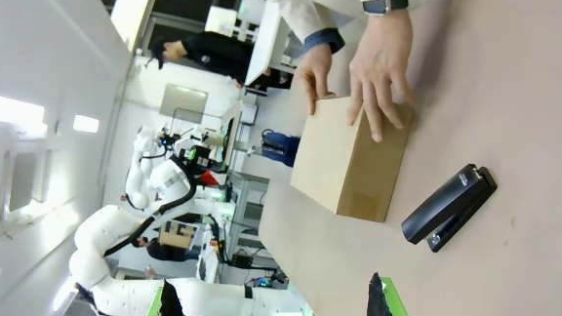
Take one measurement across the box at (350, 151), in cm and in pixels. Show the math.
Physical span ≈ 15.5 cm
Endpoints: (335, 213), (361, 111)
Span in pixels = √((361 − 335)² + (213 − 111)²) = 105 px
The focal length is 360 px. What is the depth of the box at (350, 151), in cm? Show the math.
Depth = focal length × physical span ÷ span in pixels = 360 × 15.5 ÷ 105 = 53.1 cm
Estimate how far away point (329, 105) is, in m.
0.633
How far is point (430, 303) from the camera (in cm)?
38.7
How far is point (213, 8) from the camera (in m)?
4.910
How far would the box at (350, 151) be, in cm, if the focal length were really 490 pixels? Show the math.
Depth = focal length × physical span ÷ span in pixels = 490 × 15.5 ÷ 105 = 72.3 cm
